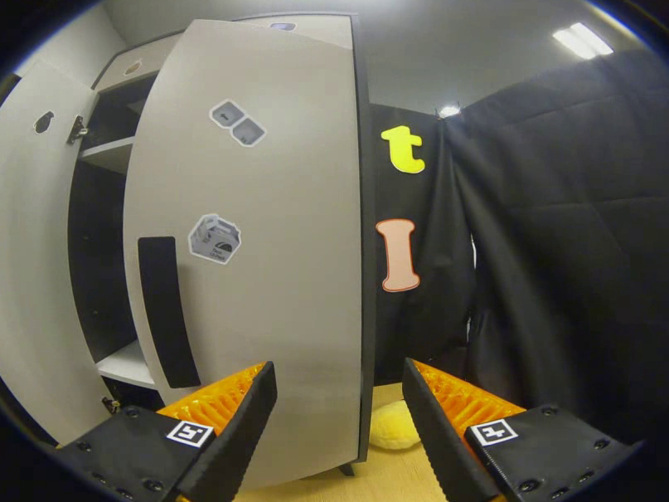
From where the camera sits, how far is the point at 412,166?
1.031 meters

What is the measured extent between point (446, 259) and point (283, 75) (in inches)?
37.17

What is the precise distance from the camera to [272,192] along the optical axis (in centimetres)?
25.6

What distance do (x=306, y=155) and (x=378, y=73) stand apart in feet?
4.218

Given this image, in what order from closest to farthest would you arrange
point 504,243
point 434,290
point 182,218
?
point 182,218 < point 504,243 < point 434,290

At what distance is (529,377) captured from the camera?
61.3cm

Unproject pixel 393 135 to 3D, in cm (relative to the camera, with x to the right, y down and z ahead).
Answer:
(25.5, -57.3, 103.3)

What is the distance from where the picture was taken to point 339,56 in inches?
10.95

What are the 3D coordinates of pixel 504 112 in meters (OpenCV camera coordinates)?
(0.652, -0.612, 0.727)

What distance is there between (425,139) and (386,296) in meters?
0.818

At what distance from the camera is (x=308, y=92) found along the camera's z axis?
26.5 centimetres

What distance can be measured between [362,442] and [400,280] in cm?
71.0

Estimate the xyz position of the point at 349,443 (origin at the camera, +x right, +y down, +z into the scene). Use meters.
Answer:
(0.021, 0.334, 0.302)

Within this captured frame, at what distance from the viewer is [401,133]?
3.431 ft

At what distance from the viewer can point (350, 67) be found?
28.2 centimetres

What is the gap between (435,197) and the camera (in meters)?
1.039

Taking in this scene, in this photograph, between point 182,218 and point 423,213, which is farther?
point 423,213

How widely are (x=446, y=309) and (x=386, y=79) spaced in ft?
4.284

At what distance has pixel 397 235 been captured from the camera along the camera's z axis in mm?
970

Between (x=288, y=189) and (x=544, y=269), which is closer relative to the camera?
(x=288, y=189)

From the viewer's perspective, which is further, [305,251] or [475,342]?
[475,342]

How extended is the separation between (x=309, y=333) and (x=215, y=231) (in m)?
0.155

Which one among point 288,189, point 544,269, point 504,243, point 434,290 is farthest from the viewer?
point 434,290
